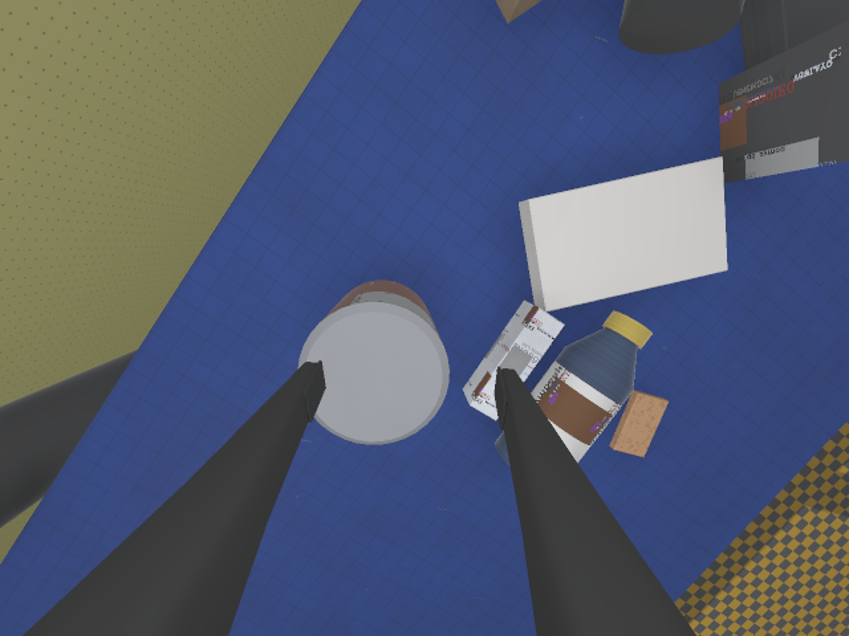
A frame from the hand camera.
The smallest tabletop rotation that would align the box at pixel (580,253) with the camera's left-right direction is 12°.
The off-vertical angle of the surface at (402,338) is 90°.
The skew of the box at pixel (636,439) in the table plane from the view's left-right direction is 73°.
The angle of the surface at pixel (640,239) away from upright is 90°.
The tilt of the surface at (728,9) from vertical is 0°.
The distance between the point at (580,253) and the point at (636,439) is 17 centimeters.
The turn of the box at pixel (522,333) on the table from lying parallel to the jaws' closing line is 58°.
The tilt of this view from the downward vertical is 12°.
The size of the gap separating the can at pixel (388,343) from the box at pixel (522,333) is 4 centimeters.
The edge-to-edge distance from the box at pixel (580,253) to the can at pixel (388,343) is 8 centimeters.
